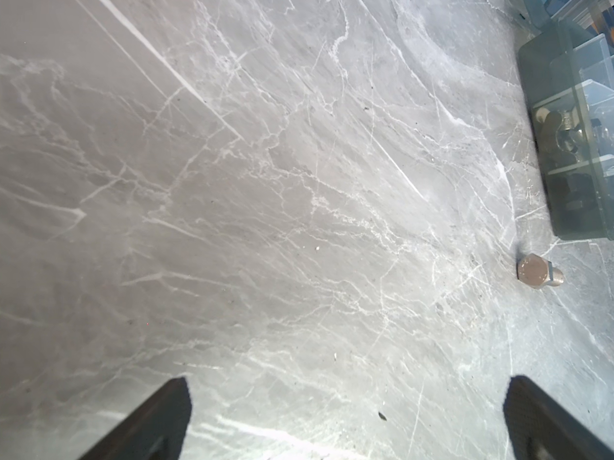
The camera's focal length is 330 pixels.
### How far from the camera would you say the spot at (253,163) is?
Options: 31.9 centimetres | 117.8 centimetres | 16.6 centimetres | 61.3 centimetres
16.6 centimetres

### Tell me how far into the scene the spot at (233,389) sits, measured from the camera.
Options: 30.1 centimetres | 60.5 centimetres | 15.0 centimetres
15.0 centimetres

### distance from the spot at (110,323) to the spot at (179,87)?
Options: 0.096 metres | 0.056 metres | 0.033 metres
0.096 metres

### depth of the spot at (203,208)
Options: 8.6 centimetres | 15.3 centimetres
15.3 centimetres

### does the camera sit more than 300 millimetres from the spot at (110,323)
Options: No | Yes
No

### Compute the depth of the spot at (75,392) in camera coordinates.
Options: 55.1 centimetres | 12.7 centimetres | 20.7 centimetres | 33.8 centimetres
12.7 centimetres

